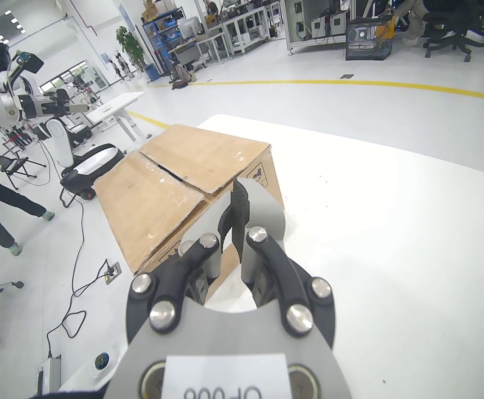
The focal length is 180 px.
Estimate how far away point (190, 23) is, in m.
4.191
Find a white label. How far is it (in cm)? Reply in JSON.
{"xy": [247, 376], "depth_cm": 4.7}
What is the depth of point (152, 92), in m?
4.589
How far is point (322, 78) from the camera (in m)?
2.081
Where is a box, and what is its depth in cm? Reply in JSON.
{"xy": [152, 197], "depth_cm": 27.0}
